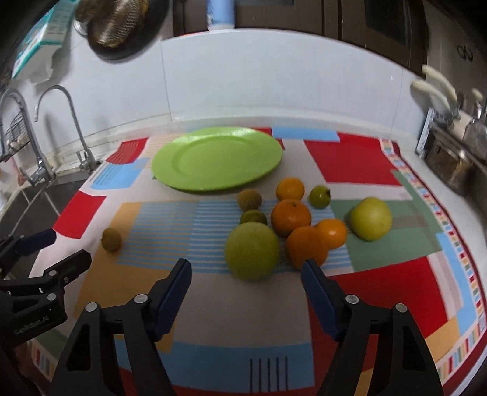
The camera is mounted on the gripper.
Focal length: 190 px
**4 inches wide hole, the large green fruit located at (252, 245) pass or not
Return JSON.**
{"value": true}

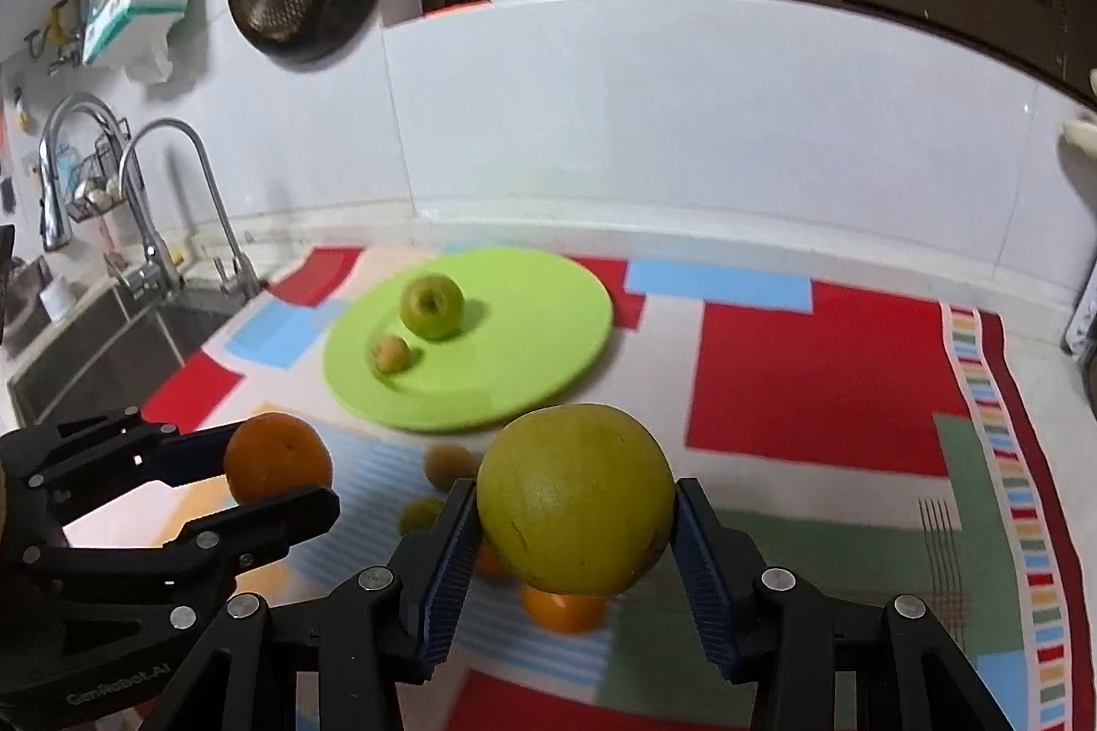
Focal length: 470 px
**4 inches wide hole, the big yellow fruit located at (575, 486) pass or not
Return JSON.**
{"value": true}

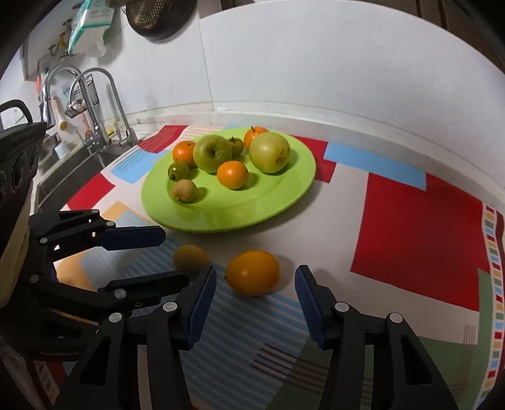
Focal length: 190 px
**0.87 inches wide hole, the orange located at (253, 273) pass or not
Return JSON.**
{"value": false}

